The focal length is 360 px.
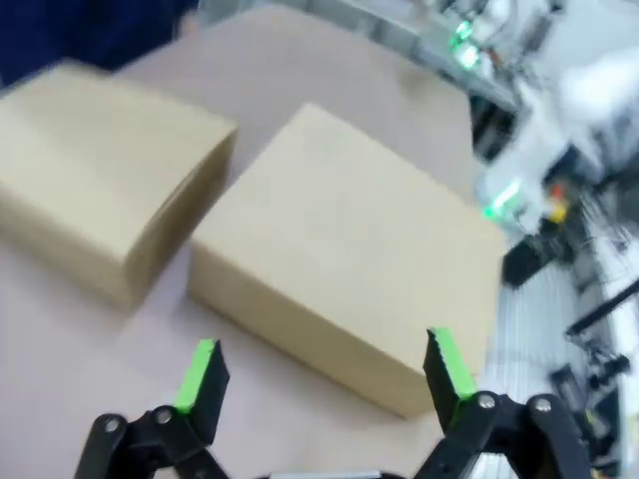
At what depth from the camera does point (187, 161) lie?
0.899 feet

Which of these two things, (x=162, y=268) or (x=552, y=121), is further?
(x=552, y=121)

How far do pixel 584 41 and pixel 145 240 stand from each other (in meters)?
3.153

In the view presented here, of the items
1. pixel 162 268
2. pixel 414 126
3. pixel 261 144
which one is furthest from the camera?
pixel 414 126

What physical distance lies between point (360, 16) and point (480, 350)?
1.694 metres

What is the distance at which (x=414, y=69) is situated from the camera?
0.821m

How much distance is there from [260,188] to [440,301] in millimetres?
176

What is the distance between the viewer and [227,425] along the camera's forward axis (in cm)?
25.4

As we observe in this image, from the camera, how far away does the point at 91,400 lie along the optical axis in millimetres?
221

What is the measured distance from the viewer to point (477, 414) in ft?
0.270

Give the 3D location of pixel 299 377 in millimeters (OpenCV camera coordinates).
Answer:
(-17, 114, 297)

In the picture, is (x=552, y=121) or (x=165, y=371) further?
(x=552, y=121)

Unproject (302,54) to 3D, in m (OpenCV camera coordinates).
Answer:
(-0.034, -0.380, 0.654)

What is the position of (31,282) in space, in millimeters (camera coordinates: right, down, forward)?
(-253, 33, 246)

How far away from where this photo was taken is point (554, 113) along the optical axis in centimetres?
61.9

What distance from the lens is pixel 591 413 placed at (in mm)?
534

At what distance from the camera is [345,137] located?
37.0cm

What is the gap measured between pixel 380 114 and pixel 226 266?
0.467 m

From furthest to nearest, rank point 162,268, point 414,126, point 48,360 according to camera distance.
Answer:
1. point 414,126
2. point 162,268
3. point 48,360

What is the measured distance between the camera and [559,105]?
23.40 inches

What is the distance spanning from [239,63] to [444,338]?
589 millimetres

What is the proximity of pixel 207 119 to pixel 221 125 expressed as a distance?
0.015 m

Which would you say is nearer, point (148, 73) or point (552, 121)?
point (148, 73)
